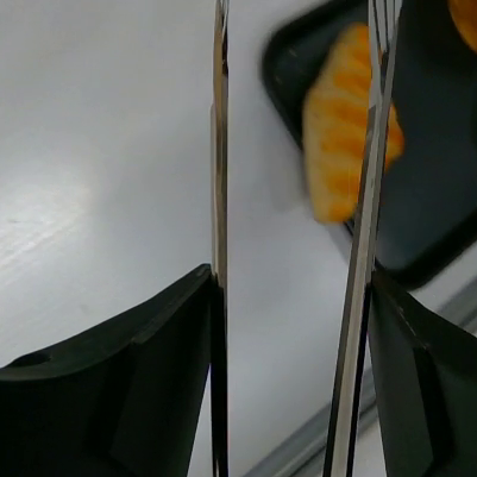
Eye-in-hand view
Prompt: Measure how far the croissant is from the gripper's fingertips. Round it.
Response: 7 in.

